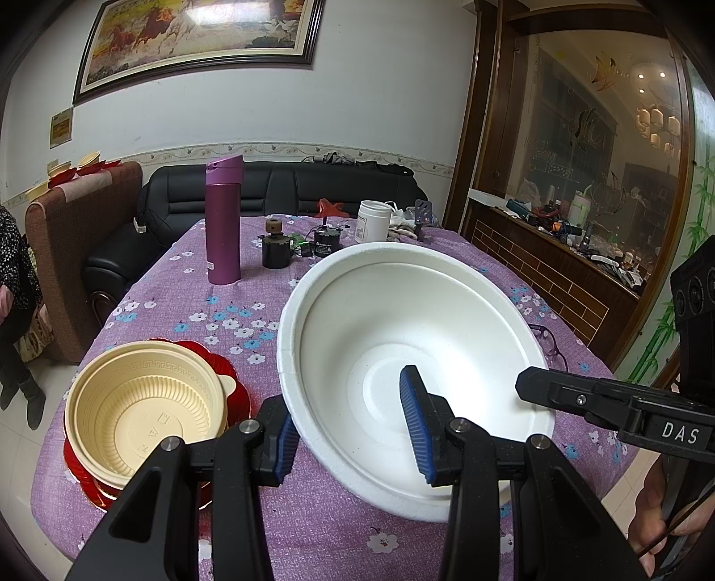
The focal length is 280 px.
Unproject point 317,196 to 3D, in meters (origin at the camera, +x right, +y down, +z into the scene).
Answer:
(-0.233, -0.622, 1.545)

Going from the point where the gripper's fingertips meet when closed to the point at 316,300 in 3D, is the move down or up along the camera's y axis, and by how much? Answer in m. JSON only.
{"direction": "up", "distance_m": 0.035}

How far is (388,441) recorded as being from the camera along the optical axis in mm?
128

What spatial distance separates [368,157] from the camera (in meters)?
1.725

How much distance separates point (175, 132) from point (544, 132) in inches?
90.96

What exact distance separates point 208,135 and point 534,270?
203.9 centimetres

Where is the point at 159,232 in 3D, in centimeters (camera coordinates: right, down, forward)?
(-113.0, -39.5, 125.1)

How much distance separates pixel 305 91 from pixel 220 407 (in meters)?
1.889

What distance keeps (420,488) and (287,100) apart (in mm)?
1942

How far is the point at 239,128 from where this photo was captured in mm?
1403

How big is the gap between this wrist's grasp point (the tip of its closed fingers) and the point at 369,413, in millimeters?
27

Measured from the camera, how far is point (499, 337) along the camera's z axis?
15.8 centimetres

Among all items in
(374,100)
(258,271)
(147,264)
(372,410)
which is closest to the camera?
(372,410)

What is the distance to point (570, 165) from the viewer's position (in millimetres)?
961

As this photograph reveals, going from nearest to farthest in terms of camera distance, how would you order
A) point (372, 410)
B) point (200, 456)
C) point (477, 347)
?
point (200, 456)
point (372, 410)
point (477, 347)

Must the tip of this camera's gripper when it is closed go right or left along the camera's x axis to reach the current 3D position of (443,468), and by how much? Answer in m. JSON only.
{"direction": "right", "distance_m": 0.025}

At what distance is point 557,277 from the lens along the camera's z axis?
0.953 meters

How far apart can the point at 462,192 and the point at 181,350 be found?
194.7 centimetres

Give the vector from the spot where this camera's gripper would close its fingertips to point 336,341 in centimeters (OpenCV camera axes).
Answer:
(-1.0, -1.4, 1.4)

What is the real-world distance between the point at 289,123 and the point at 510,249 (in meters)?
1.529

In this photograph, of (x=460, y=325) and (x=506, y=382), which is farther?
(x=460, y=325)

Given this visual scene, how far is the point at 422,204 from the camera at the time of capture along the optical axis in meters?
0.764

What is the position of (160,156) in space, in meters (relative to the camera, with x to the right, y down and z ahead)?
(-1.320, -0.975, 1.307)

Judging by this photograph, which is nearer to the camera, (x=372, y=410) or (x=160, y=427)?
(x=372, y=410)

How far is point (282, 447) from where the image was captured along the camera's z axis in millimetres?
74

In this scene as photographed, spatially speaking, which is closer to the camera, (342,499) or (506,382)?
(506,382)

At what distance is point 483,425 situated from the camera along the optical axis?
0.449 ft
